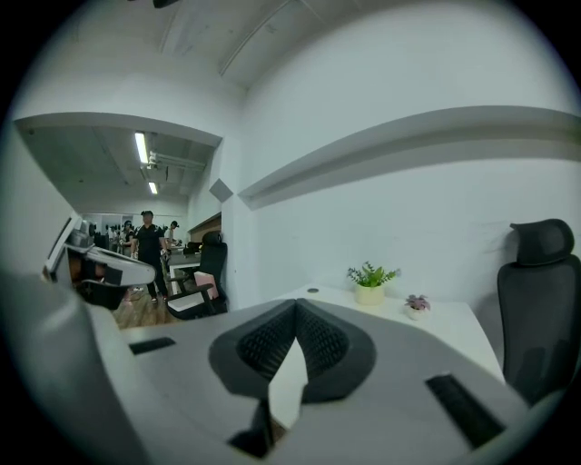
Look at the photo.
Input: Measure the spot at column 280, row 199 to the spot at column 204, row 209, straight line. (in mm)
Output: 2400 mm
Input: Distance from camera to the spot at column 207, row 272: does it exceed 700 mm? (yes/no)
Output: Yes
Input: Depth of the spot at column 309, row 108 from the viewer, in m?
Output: 0.663 m
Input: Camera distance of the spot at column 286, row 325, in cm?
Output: 9.2 cm
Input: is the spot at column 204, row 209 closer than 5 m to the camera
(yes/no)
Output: Yes
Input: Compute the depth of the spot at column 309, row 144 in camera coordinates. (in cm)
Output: 66.0 cm
